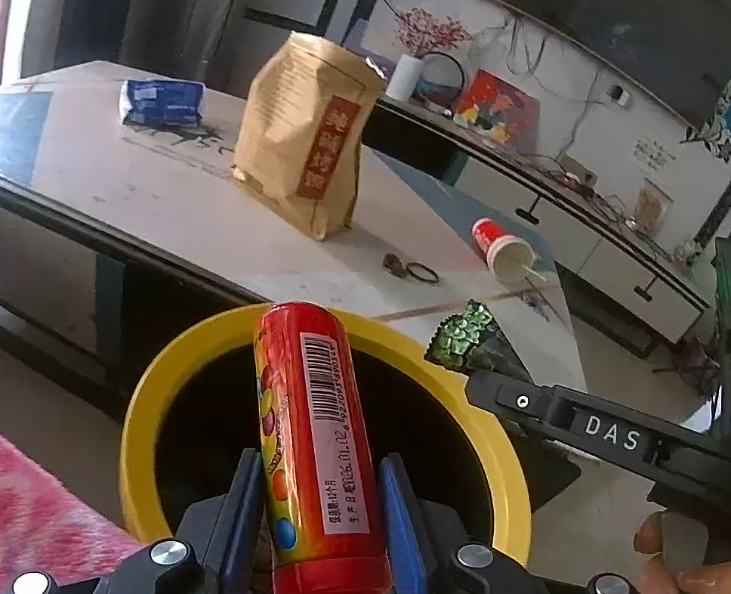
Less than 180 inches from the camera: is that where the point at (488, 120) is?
Yep.

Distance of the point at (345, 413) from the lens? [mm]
In camera coordinates, the point at (345, 413) has a depth of 116 millimeters.

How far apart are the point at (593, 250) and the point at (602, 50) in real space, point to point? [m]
distance from the point at (593, 250) to the point at (602, 50) is roughly 0.896 meters

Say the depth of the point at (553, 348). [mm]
The estimated depth of the point at (553, 348) from the camera is 667 millimeters.

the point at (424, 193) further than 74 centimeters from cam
Yep.

